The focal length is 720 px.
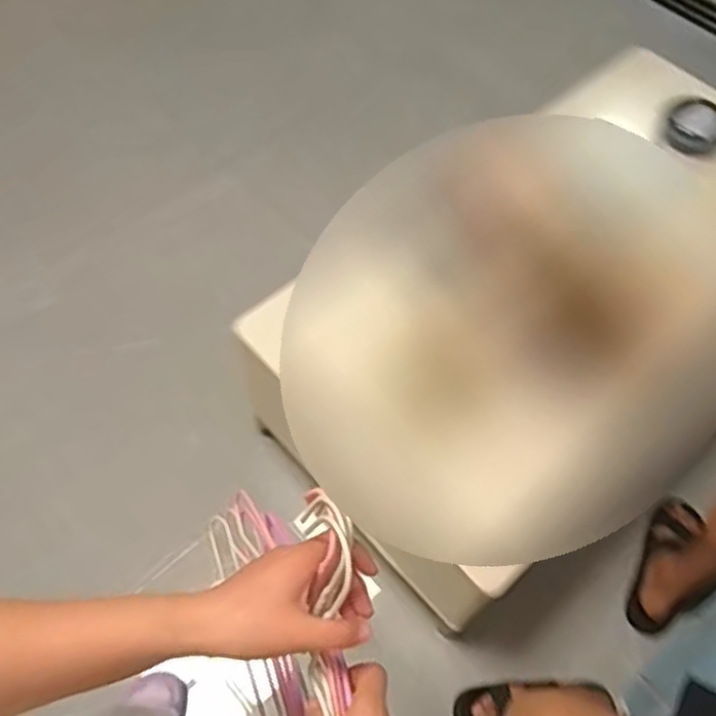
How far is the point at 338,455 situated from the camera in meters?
1.55

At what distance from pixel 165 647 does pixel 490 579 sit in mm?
659

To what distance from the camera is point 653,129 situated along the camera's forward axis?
5.220 ft

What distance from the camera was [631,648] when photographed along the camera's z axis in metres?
1.41

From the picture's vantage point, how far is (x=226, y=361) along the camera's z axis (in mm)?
1601

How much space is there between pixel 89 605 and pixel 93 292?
1650 mm

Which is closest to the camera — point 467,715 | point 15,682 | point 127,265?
point 15,682

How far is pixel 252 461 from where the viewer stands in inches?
61.76

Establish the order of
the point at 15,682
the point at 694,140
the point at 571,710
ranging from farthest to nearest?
the point at 694,140
the point at 571,710
the point at 15,682

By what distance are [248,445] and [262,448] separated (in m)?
0.03

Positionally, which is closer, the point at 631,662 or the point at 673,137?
the point at 631,662

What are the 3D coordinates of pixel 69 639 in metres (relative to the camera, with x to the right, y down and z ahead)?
(-0.171, 0.166, 0.432)

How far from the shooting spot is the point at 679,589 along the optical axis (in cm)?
133.2

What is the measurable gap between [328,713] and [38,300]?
171.8cm

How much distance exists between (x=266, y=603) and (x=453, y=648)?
110.4 centimetres

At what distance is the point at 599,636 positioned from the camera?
4.719ft

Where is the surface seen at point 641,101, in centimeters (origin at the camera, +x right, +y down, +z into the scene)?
(63.9, -58.0, 159.4)

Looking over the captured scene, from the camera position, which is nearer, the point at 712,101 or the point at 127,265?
the point at 712,101

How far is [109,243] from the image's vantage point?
2001 mm

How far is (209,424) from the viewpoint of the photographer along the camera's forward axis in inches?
62.46

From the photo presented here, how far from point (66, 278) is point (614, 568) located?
1.55m

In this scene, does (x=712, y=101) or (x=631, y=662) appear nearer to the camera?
(x=631, y=662)

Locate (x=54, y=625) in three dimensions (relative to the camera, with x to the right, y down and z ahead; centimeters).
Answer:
(-17.9, 15.7, 43.2)
